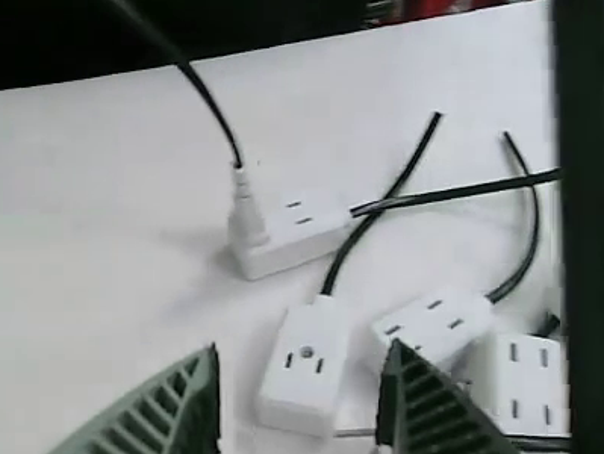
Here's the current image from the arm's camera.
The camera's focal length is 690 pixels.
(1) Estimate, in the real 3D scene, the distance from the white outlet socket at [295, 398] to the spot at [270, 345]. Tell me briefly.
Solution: 2.5 cm
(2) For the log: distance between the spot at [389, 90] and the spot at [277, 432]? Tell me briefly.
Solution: Roughly 17.9 cm in a straight line.
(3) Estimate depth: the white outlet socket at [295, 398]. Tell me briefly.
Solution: Close to 23.8 cm.
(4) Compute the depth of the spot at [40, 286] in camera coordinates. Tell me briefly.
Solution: Estimated at 26.7 cm.
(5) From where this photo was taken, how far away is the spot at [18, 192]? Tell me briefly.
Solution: Somewhere near 29.6 cm.
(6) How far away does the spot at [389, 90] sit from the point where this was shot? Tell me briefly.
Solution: About 33.9 cm.
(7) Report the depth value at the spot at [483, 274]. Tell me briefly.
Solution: 27.6 cm, roughly.
